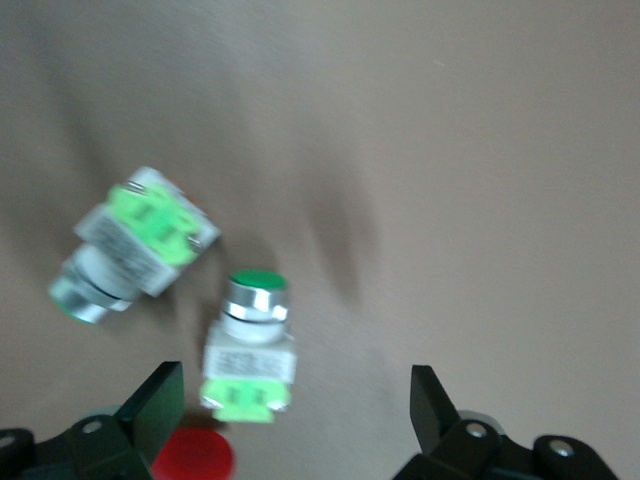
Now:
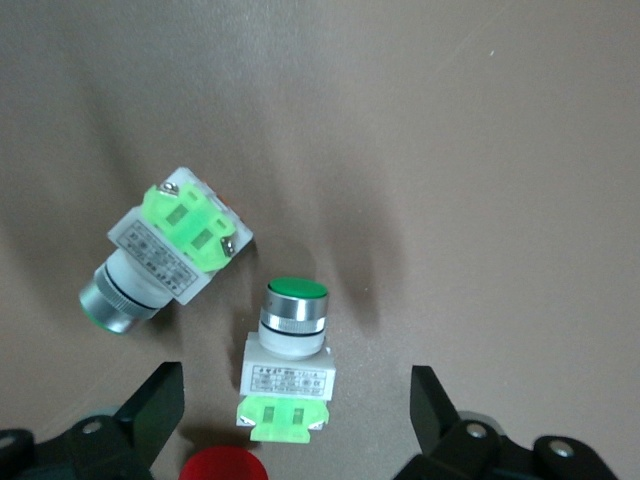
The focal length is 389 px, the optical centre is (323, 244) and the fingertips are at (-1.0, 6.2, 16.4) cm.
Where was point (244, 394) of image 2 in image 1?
[207, 377]
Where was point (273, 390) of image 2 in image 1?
[236, 373]
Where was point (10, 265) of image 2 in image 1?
out of view
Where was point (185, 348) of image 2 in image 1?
[153, 335]
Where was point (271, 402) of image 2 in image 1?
[234, 384]
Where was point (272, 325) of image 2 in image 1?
[234, 313]
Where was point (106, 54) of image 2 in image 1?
[73, 59]
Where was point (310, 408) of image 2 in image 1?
[271, 390]
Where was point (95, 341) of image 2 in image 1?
[67, 330]
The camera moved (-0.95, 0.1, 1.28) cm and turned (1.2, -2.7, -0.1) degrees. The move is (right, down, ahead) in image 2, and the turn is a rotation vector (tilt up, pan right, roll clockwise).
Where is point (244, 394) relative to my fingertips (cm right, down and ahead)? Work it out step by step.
Same point in image 1: (207, 377)
Lens distortion: small
Corrected for the turn = (207, 377) rotated by (-1.2, 2.7, 0.1) degrees = (226, 384)
Shift in x = 226 − 244 = -18 px
Pixels from centre = 226 − 323 = -97 px
Depth = (focal length × move right − pixels from centre × move ahead) ÷ shift = (389 × (-0.95) − (-97) × 1.28) ÷ (-18) = (-369.55 − (-124.16)) ÷ (-18) = -245.39 ÷ (-18) = 13.6 cm
Right of the camera = (x − centre x) × depth ÷ focal length = (244 − 323) × 13.6 ÷ 389 = -2.8 cm
Down from the camera = (y − centre y) × depth ÷ focal length = (394 − 244) × 13.6 ÷ 389 = 5.2 cm
From the fingertips = (right, down, depth) − fingertips = (-2.8, 5.2, 13.6) − (-1.0, 6.2, 16.4) = (-1.8, -1.0, -2.8) cm
Between the fingers? maybe
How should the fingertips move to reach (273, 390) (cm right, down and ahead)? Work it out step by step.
Same point in image 1: (236, 373)
Lens distortion: small
Corrected for the turn = (236, 373) rotated by (-1.2, 2.7, 0.1) degrees = (254, 381)
Shift in x = 254 − 273 = -19 px
Pixels from centre = 254 − 323 = -69 px
Depth = (focal length × move right − pixels from centre × move ahead) ÷ shift = (389 × (-0.95) − (-69) × 1.28) ÷ (-19) = (-369.55 − (-88.32)) ÷ (-19) = -281.23 ÷ (-19) = 14.8 cm
Right of the camera = (x − centre x) × depth ÷ focal length = (273 − 323) × 14.8 ÷ 389 = -1.9 cm
Down from the camera = (y − centre y) × depth ÷ focal length = (390 − 244) × 14.8 ÷ 389 = 5.6 cm
From the fingertips = (right, down, depth) − fingertips = (-1.9, 5.6, 14.8) − (-1.0, 6.2, 16.4) = (-0.9, -0.6, -1.6) cm
Between the fingers? yes
